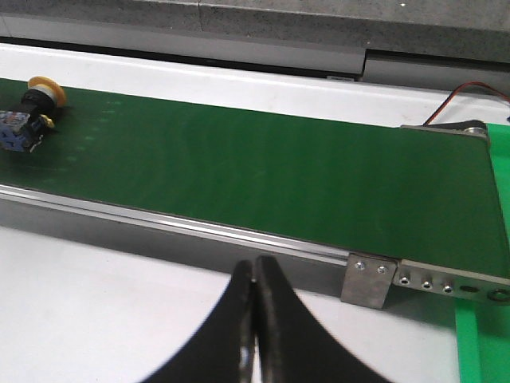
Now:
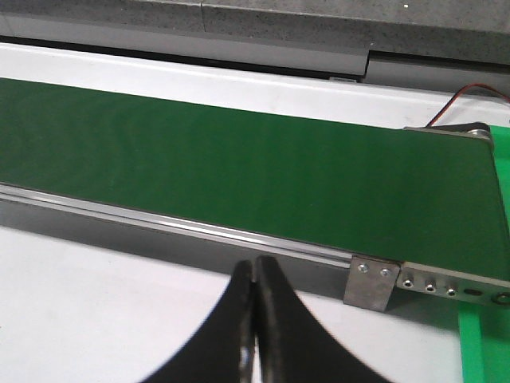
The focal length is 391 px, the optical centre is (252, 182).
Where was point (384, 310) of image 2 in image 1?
[381, 308]
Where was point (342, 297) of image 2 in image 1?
[339, 295]
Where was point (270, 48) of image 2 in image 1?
[268, 47]
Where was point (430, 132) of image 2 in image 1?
[427, 130]
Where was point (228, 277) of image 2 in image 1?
[228, 276]
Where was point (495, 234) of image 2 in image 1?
[491, 232]
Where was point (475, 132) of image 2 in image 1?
[471, 129]
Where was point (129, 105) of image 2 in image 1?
[127, 105]
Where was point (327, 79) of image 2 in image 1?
[325, 78]
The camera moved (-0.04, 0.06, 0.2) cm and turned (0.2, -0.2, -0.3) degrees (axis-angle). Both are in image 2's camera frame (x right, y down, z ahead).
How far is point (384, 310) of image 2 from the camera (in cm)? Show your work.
In image 1: (381, 308)
Lens distortion: small
With the camera's turn undone = (381, 308) rotated by (-0.2, 0.2, 0.3) degrees = (382, 310)
Parallax in x = 382 − 384 = -2 px, too small to triangulate
Estimated depth ≈ 32.1 cm
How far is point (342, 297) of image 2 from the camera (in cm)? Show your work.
In image 1: (339, 295)
Lens distortion: small
With the camera's turn undone = (339, 295) rotated by (-0.2, 0.2, 0.3) degrees = (340, 297)
Parallax in x = 340 − 342 = -2 px, too small to triangulate
Estimated depth ≈ 32.6 cm
